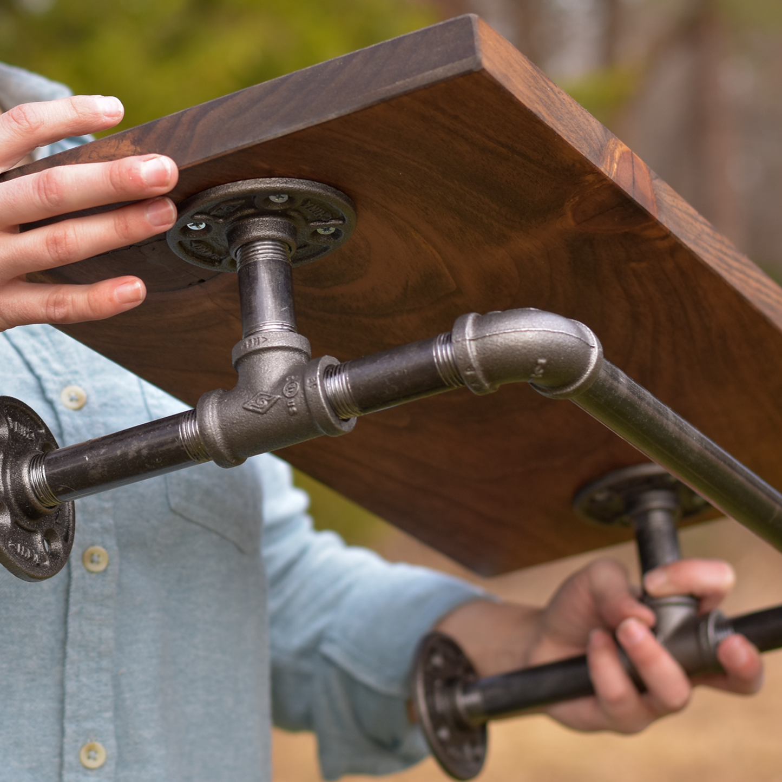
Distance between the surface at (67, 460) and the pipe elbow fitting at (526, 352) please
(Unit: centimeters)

19 cm

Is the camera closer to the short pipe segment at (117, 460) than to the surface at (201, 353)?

yep

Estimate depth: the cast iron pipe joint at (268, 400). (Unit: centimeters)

50 cm

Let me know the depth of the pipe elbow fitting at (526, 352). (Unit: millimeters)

474 mm

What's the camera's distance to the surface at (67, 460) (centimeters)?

52 cm

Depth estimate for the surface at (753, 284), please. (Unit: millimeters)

567 mm

